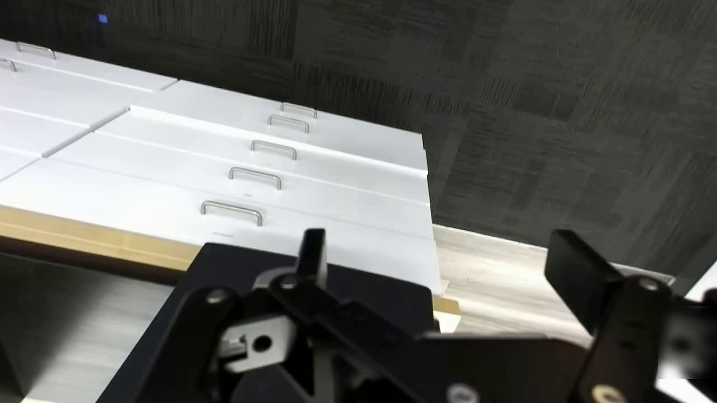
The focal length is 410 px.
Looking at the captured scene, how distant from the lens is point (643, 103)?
1375 millimetres

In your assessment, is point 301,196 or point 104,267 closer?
point 104,267

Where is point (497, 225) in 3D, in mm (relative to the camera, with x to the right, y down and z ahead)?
(545, 92, 1648)

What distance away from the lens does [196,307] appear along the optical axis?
10.4 centimetres

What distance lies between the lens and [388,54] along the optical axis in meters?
1.337

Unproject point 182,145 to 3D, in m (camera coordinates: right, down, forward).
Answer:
(-0.410, -0.133, 0.943)

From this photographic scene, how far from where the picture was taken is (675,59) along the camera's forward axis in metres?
1.299

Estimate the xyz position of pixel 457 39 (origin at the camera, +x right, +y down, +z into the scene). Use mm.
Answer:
(304, -518, 1300)

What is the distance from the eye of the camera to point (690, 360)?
11.5cm

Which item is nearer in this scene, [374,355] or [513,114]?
[374,355]

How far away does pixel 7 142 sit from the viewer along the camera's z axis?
0.799 metres

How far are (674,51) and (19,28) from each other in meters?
2.086

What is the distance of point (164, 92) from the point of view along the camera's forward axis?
1.164 metres

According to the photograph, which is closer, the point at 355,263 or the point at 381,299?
the point at 381,299

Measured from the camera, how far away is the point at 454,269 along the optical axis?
5.794 feet

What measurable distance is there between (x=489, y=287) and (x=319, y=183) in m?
1.177

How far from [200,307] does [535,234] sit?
5.668 ft

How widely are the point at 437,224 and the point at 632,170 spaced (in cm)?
73.1

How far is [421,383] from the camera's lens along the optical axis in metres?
0.072

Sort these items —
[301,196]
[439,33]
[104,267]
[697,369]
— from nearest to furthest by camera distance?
[697,369] < [104,267] < [301,196] < [439,33]

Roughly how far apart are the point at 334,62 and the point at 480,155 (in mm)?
615

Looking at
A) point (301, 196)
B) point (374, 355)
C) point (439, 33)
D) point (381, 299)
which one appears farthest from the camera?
point (439, 33)

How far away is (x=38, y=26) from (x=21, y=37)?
79mm
